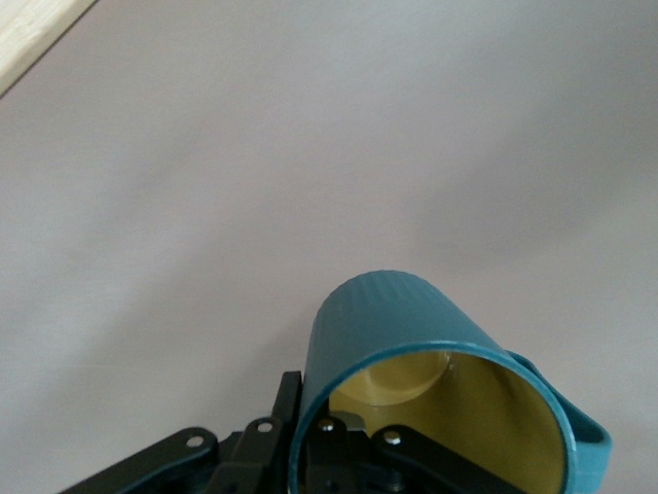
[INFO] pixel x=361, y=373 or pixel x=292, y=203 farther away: Pixel x=292, y=203.
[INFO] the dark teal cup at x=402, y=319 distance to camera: 5.1 inches.
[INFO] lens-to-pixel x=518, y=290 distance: 14.6 inches.
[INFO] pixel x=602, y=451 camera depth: 7.9 inches.
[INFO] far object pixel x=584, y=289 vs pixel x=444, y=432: Pixel x=584, y=289.
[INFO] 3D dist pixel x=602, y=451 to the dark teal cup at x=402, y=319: 6.1 inches.
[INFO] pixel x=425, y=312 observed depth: 5.6 inches.
